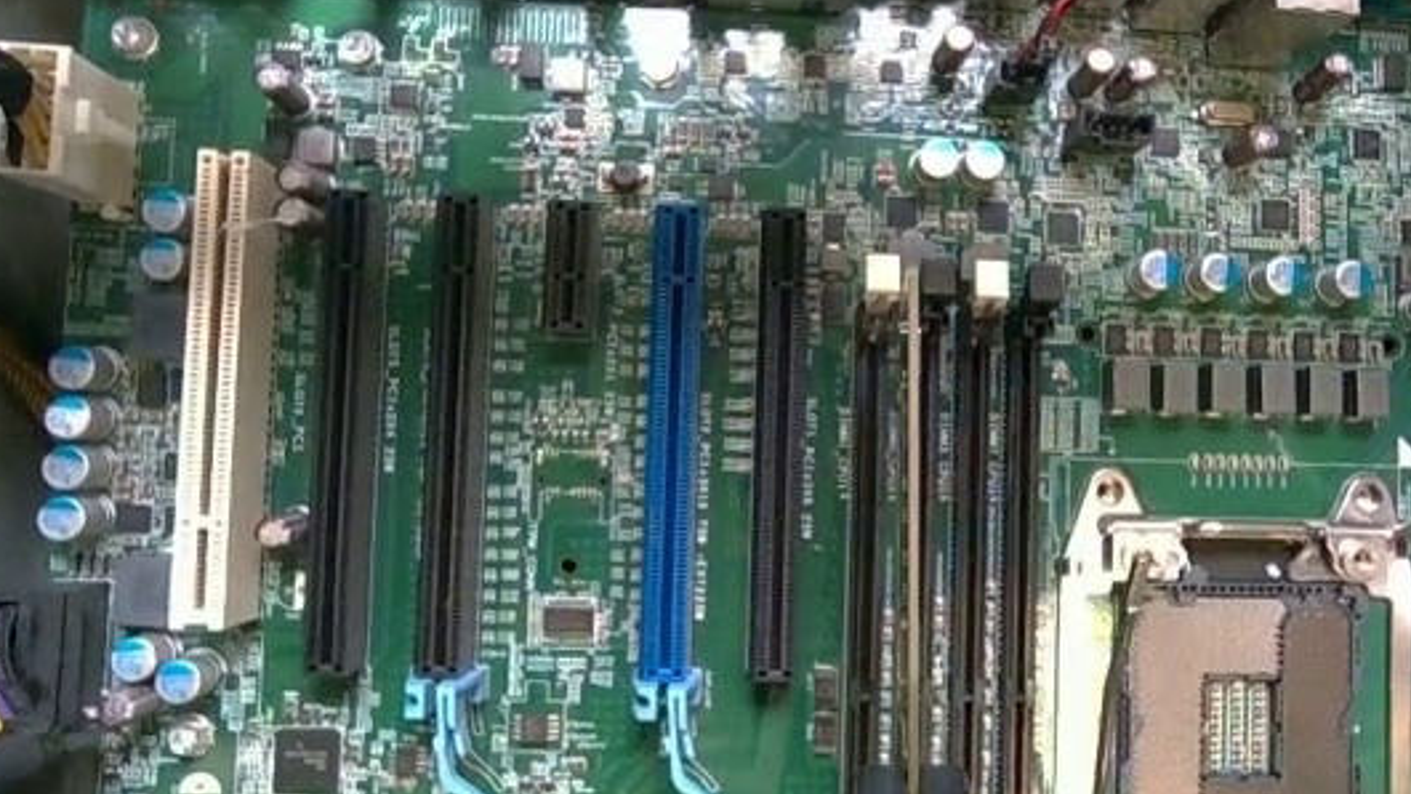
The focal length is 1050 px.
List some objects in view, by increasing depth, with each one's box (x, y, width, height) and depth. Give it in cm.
white expansion slot: [170, 149, 107, 482]; 18.7 cm
black expansion slot: [303, 189, 83, 490]; 19.6 cm
black expansion slot: [540, 197, 62, 144]; 20.1 cm
black expansion slot: [415, 195, 78, 482]; 20.2 cm
black expansion slot: [748, 208, 61, 479]; 20.7 cm

